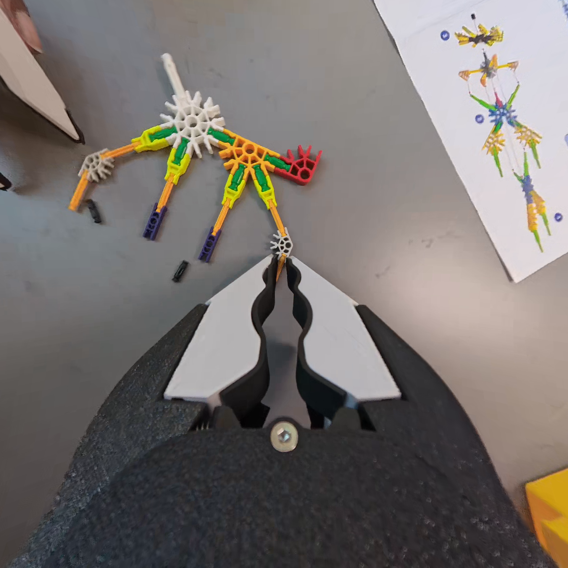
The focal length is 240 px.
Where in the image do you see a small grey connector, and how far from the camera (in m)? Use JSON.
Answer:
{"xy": [282, 244], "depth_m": 0.154}

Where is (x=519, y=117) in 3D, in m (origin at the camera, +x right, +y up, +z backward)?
(0.169, 0.119, -0.171)

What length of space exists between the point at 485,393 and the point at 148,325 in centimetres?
23.2

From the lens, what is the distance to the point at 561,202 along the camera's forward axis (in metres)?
0.172

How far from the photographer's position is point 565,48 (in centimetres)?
17.2

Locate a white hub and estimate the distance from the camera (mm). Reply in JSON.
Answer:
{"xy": [192, 121], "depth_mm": 150}

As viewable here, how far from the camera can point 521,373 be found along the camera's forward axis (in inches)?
6.66

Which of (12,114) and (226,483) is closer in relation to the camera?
(226,483)

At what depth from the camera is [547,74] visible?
0.172m

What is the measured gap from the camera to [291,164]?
15.4 centimetres

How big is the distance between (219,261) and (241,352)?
0.091m

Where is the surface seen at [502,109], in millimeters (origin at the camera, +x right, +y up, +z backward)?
(156, 124, -170)

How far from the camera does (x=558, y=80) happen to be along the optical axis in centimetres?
17.2

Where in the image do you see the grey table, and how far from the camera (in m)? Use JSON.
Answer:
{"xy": [384, 215], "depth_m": 0.163}

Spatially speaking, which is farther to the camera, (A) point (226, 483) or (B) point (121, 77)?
(B) point (121, 77)

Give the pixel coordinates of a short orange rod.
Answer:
(280, 265)

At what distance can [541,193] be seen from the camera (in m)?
0.171

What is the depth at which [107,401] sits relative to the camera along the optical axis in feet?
0.209

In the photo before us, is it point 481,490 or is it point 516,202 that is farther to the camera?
point 516,202

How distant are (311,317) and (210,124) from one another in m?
0.138

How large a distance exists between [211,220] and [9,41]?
113 mm
